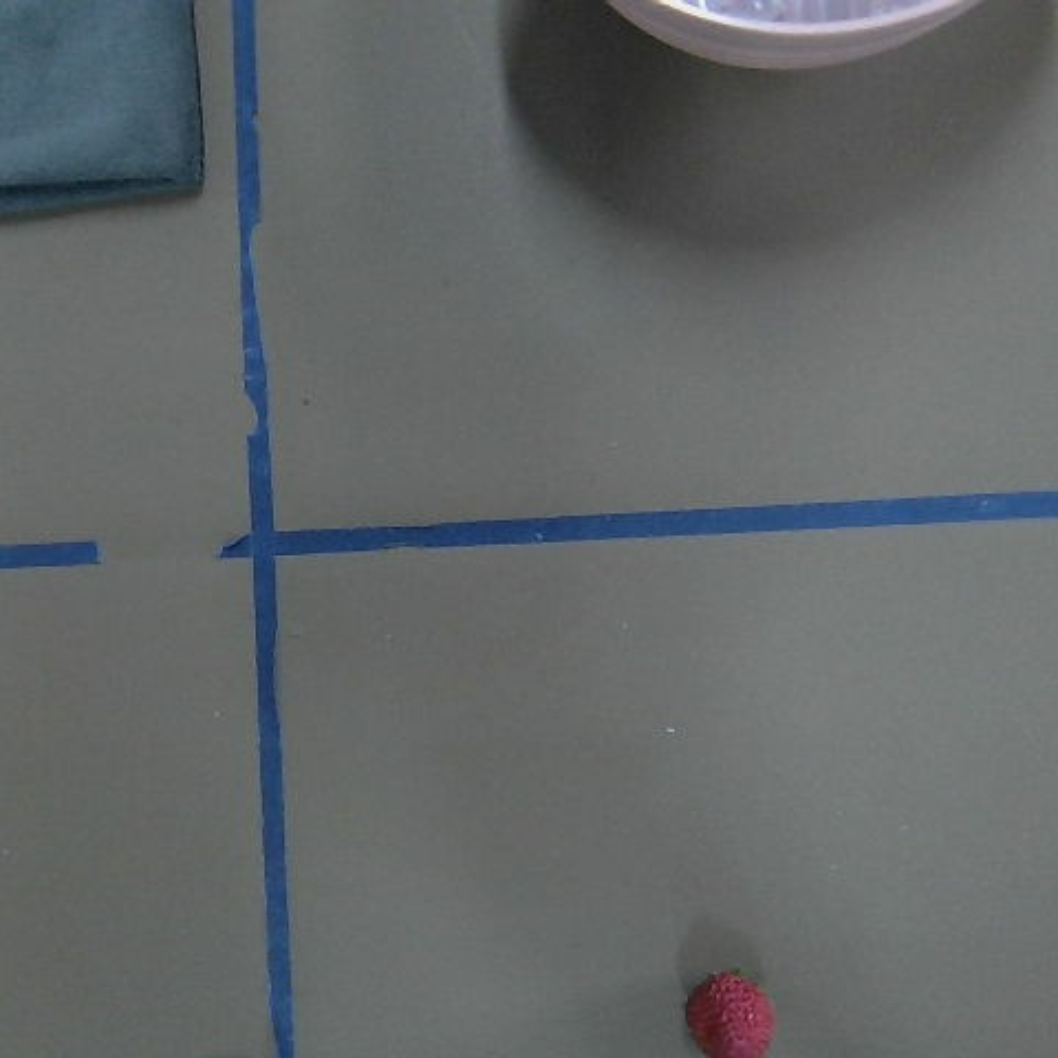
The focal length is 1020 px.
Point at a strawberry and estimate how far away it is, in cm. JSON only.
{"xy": [728, 1008], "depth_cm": 36.7}
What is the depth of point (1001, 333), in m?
0.37
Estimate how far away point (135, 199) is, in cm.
42.5
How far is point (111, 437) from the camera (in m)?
0.43
